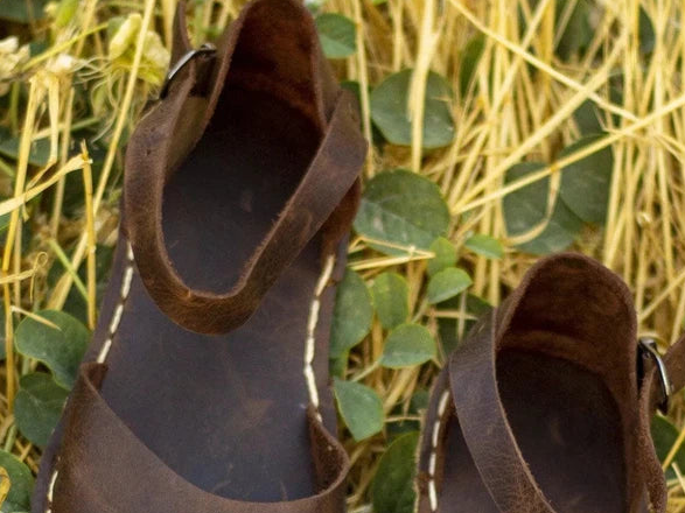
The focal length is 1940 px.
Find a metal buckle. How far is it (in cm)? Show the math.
Position in the image: (662, 370)
Edge pixels: (645, 339), (665, 410)
Span in the image = √((665 − 645)² + (410 − 339)²) = 74 px
Physical span ≈ 2.4 cm
Distance from the camera = focal length × physical span / span in the image = 1940 × 2.4 / 74 = 62.9 cm
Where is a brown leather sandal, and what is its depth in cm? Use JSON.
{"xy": [212, 409], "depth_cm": 65.6}
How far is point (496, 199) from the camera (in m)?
0.704
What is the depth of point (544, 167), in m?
0.712
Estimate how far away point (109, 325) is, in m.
0.657
